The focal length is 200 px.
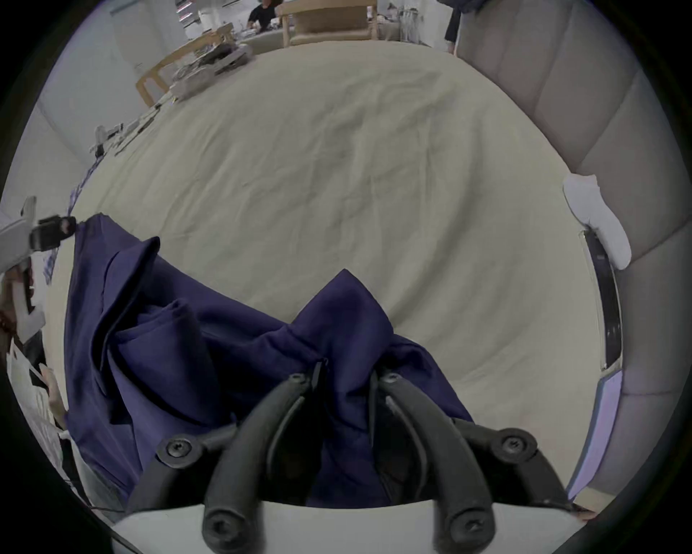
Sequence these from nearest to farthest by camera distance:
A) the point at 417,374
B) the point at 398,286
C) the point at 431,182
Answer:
1. the point at 417,374
2. the point at 398,286
3. the point at 431,182

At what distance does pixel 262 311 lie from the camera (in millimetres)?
121

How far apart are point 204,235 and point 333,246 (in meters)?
0.109

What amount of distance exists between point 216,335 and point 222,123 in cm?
27.7

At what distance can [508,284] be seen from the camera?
11.8cm

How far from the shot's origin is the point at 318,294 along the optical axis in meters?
0.111

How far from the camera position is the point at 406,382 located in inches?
3.10

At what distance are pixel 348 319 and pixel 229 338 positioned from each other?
0.241ft

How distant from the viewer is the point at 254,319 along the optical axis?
0.110m

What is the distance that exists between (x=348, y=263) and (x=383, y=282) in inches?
0.96

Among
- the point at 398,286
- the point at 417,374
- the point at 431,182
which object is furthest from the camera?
the point at 431,182

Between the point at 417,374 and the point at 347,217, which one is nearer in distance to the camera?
the point at 417,374

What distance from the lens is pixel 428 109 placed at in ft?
0.606

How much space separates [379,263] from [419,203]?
5.8 centimetres

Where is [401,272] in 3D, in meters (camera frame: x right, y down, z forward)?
(0.034, -0.004, 0.125)

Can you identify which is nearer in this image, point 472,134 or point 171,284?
point 171,284

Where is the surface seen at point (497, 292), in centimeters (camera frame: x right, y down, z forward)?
(10.5, 1.0, 11.7)

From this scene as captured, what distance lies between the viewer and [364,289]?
0.107 meters

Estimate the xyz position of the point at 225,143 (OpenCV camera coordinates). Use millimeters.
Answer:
(-139, -155, 177)

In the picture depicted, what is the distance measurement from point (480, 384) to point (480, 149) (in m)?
0.221

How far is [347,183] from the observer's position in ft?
0.482

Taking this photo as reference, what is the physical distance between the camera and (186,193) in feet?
0.517

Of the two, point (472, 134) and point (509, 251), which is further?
point (472, 134)
